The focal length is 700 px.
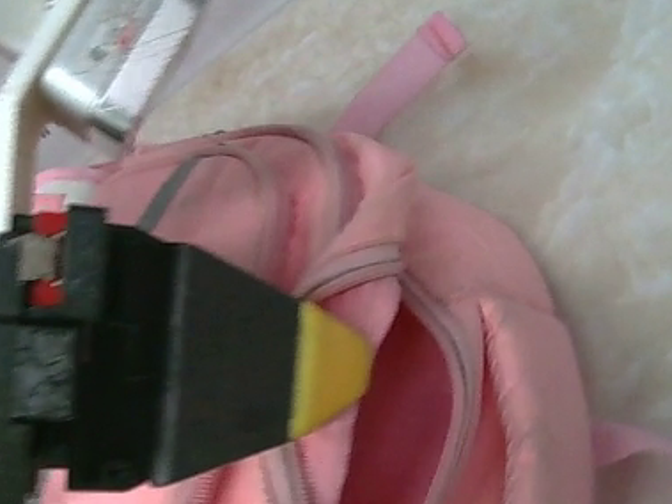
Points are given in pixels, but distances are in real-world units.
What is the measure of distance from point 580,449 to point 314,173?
132 mm

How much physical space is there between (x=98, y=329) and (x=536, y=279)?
0.18 m

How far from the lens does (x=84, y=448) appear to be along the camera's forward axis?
0.484 feet

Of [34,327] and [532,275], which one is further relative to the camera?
[532,275]

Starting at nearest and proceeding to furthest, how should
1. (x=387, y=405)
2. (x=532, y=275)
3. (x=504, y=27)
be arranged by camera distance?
(x=387, y=405) < (x=532, y=275) < (x=504, y=27)

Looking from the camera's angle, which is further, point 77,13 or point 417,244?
point 417,244

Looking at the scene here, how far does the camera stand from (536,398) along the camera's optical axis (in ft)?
0.71

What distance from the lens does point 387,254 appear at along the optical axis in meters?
0.22

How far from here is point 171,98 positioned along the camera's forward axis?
667mm

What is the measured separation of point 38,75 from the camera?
0.16 m

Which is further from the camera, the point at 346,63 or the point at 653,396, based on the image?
the point at 346,63

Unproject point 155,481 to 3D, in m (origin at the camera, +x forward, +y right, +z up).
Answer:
(0.158, -0.043, -0.054)

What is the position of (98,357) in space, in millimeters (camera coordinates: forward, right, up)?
(150, -53, -23)

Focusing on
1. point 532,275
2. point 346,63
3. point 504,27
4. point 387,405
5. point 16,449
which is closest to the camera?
point 16,449

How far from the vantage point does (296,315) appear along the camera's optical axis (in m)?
0.17

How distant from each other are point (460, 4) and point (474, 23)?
27 mm

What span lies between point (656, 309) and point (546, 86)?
145 mm

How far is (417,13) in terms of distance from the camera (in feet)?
1.56

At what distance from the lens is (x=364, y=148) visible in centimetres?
27.3

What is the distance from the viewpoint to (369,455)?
0.23m

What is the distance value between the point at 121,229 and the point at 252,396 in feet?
0.17

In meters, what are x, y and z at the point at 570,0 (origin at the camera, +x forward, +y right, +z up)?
(0.393, 0.122, 0.131)

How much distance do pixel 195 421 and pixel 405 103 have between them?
310 millimetres
